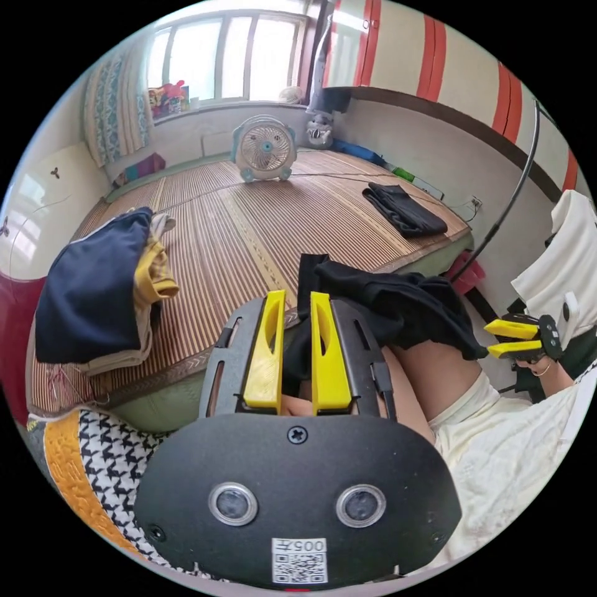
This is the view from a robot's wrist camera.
The image puts the point at x=210, y=289 at a depth of 39.1 centimeters.
The straight-line distance between the point at x=210, y=289 and the point at x=234, y=152 is 73.0 centimeters.
The z-distance from the camera to the point at x=418, y=186 is 115.7 centimeters.
